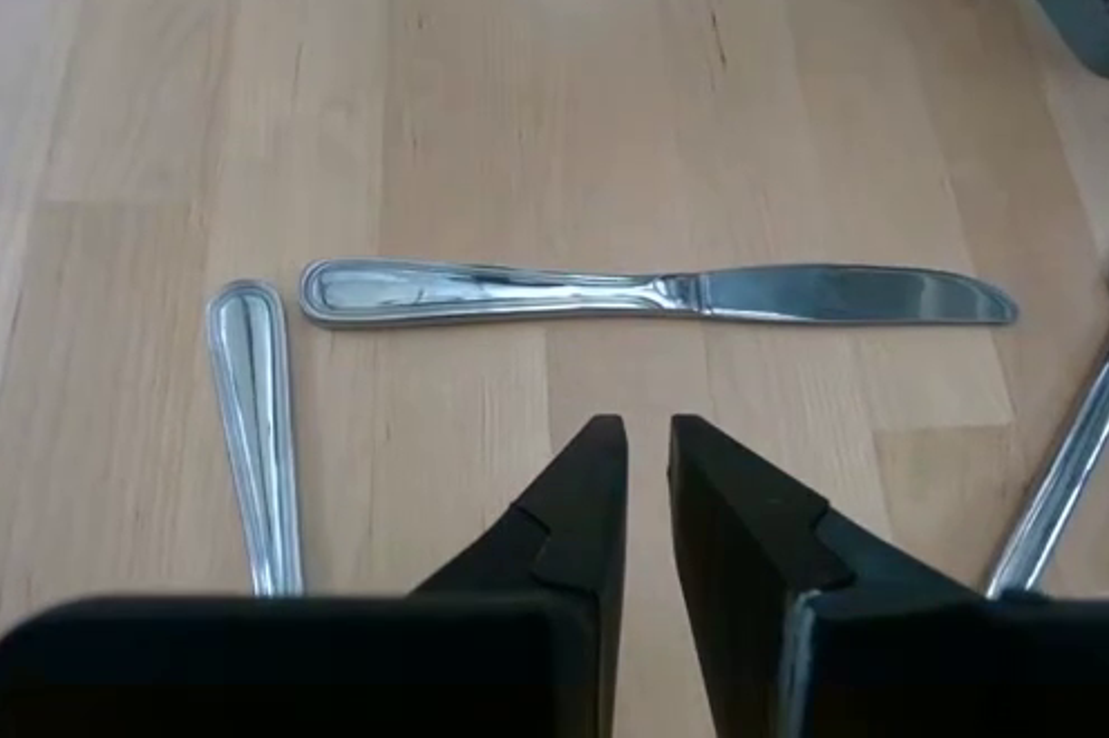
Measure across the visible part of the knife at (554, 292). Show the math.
True size ≈ 21.3 cm
Edges: (300, 292), (1000, 292)
Size in the image = 1000 − 300 = 700 px
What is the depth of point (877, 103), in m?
0.25
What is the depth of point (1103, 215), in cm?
24.8
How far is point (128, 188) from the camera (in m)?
0.21
